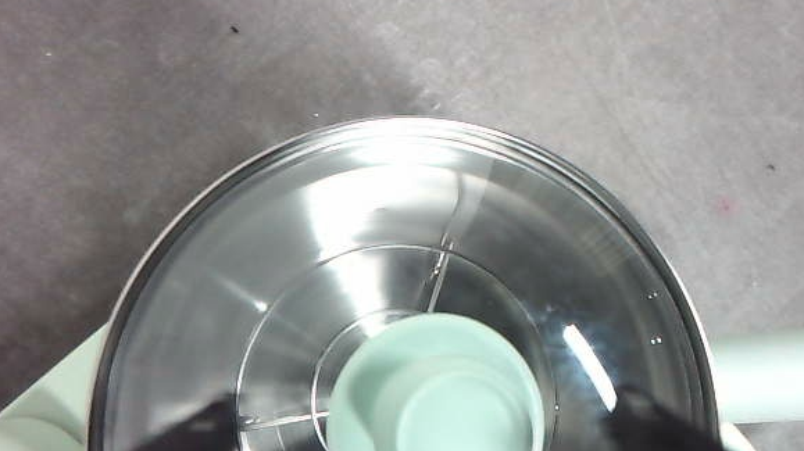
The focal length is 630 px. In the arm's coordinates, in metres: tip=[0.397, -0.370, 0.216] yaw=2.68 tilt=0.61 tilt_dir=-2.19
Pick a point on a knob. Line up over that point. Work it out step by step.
Knob: at (435, 423)
Going straight down, the gripper lands at: (433, 407)
Error right in the image ≈ -0.001 m
Error up in the image ≈ -0.003 m
Image right, in the arm's axes = (cos(yaw), sin(yaw)) = (cos(2.68), sin(2.68)) = (-0.895, 0.445)
Image up, in the arm's axes = (-sin(yaw), cos(yaw)) = (-0.445, -0.895)
Move = error right · image right + error up · image up = -0.001 · (-0.895, 0.445) + (-0.003) · (-0.445, -0.895) = (0.002, 0.002) m
New position = tip + move = (0.397, -0.370) + (0.002, 0.002) = (0.399, -0.368) m
Distance to move = √(0.002² + 0.002²) = 0.003 m
Lined up already (within 0.02 m)? 0.003 < 0.02, so yes
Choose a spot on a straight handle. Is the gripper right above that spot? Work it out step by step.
Straight handle: at (793, 372)
Going straight down, the gripper lands at: (433, 407)
Error right in the image ≈ 0.124 m
Error up in the image ≈ 0.011 m
Image right, in the arm's axes = (cos(yaw), sin(yaw)) = (cos(2.68), sin(2.68)) = (-0.895, 0.445)
Image up, in the arm's axes = (-sin(yaw), cos(yaw)) = (-0.445, -0.895)
Move = error right · image right + error up · image up = 0.124 · (-0.895, 0.445) + 0.011 · (-0.445, -0.895) = (-0.116, 0.045) m
New position = tip + move = (0.397, -0.370) + (-0.116, 0.045) = (0.281, -0.325) m
Distance to move = √((-0.116)² + 0.045²) = 0.124 m
Lined up (within 0.02 m)? 0.124 ≥ 0.02, so no
